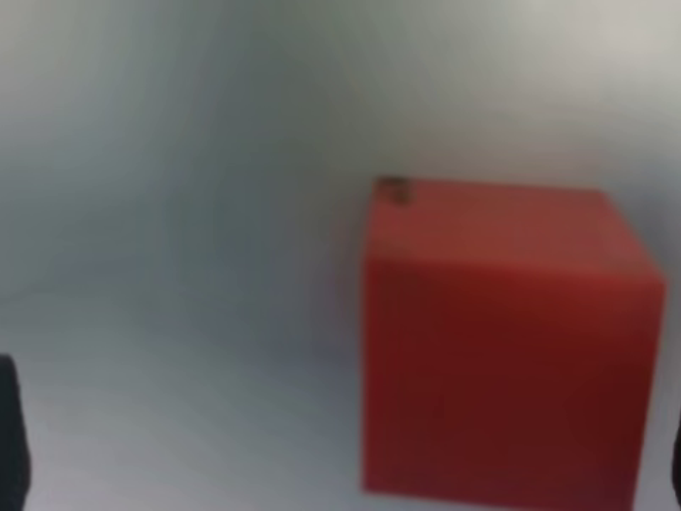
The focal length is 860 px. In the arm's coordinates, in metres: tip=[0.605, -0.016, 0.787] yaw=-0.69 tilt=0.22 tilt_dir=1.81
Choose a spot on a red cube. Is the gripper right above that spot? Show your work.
Red cube: pixel (504, 348)
Where the gripper would land: (357, 385)
Gap right in the picture: about 0.020 m
Gap up in the picture: about 0.009 m
Picture right, in the arm's axes = (cos(yaw), sin(yaw)) = (cos(-0.69), sin(-0.69)) = (0.771, -0.637)
Picture up, in the arm's axes = (-sin(yaw), cos(yaw)) = (0.637, 0.771)
Move = gap right * picture right + gap up * picture up = 0.020 * (0.771, -0.637) + 0.009 * (0.637, 0.771) = (0.021, -0.006) m
Goal = tip + move = (0.605, -0.016) + (0.021, -0.006) = (0.626, -0.022) m
Distance to move = sqrt(0.021^2 + (-0.006)^2) = 0.022 m
Lined up (within 0.02 m)? 0.022 >= 0.02, so no
